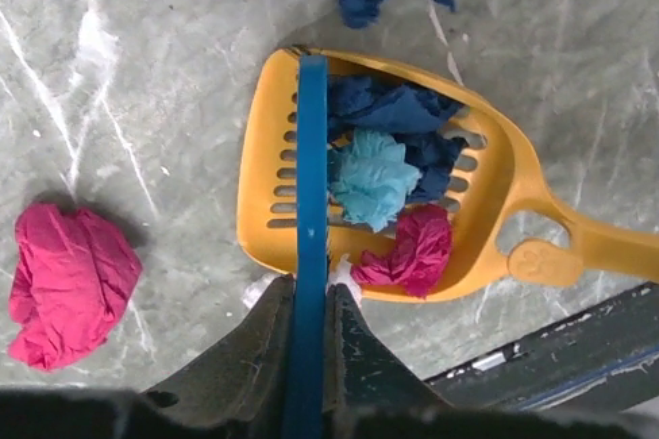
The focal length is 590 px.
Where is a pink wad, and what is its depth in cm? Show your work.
Pixel: (80, 266)
Opposite edges: (69, 364), (81, 209)
Apparent size = √((81 − 69)² + (364 − 209)²) = 155 px
Actual size ≈ 6.6 cm
Distance = focal length × actual size / apparent size = 590 × 6.6 / 155 = 25.1 cm
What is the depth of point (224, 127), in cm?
23.6
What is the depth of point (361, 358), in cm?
9.3
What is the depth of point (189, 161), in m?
0.243
